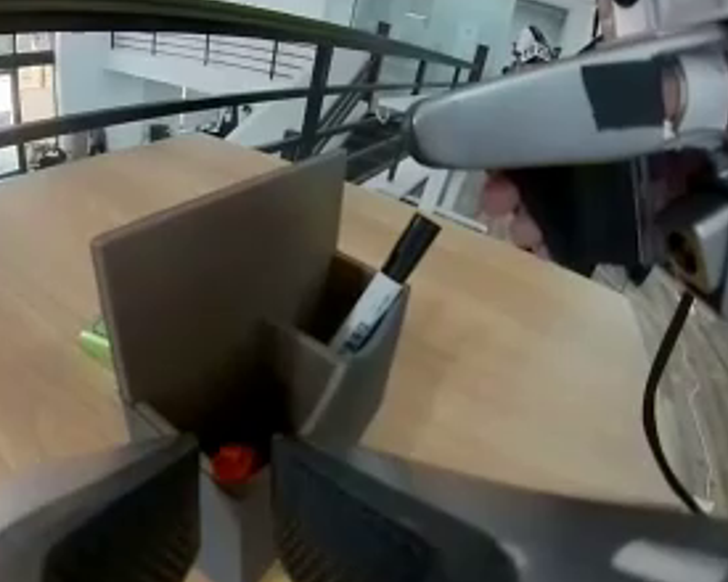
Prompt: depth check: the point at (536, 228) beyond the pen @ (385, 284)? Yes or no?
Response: no

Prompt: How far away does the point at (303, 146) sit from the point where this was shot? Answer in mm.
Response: approx. 1374 millimetres

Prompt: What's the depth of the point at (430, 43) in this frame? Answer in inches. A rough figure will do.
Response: approx. 233 inches

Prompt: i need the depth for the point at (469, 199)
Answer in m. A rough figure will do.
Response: approx. 2.61 metres

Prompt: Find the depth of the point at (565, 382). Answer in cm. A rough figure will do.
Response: approx. 37 centimetres

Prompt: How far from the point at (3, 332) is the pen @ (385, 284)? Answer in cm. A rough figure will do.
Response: approx. 26 centimetres

